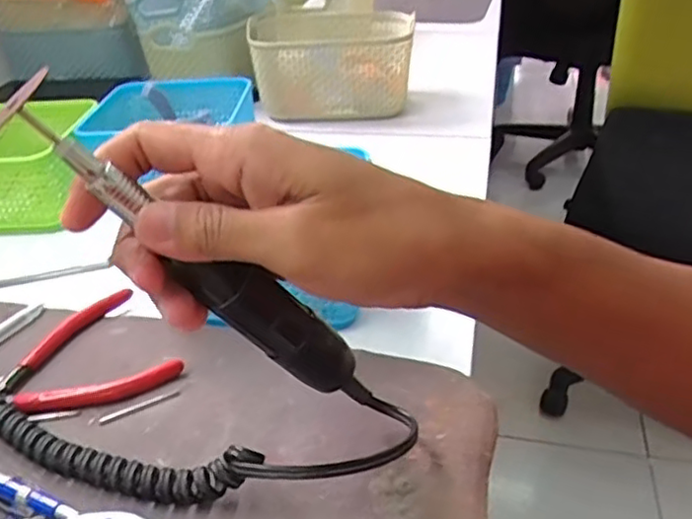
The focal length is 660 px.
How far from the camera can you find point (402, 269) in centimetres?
23.0

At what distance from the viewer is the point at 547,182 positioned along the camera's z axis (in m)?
2.08

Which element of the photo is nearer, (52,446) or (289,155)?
(289,155)

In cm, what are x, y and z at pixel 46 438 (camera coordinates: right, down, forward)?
(-14.4, 8.6, 31.1)

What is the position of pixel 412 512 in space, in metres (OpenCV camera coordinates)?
(0.029, 0.110, 0.286)

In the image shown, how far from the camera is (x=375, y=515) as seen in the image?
0.28 metres

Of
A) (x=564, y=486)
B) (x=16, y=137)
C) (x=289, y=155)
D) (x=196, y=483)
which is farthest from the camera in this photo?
(x=564, y=486)

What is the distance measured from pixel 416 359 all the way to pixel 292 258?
16.4 cm

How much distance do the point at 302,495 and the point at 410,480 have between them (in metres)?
0.05

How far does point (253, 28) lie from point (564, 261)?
50.9 centimetres

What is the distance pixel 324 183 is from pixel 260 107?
1.589 feet

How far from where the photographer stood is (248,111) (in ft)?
2.01

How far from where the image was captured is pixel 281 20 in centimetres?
76.4

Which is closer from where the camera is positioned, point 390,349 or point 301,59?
point 390,349

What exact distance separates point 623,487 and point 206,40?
94.7 centimetres

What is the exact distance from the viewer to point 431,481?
298mm

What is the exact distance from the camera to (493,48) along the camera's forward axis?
821mm

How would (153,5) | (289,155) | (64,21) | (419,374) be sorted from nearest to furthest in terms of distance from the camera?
(289,155)
(419,374)
(153,5)
(64,21)

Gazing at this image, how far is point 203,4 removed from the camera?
0.66m

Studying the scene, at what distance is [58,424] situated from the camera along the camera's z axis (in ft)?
1.09

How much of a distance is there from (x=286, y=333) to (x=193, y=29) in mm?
491

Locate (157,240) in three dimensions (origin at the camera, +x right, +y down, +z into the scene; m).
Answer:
(-0.066, -0.007, 0.229)

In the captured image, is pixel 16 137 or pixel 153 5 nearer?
pixel 16 137
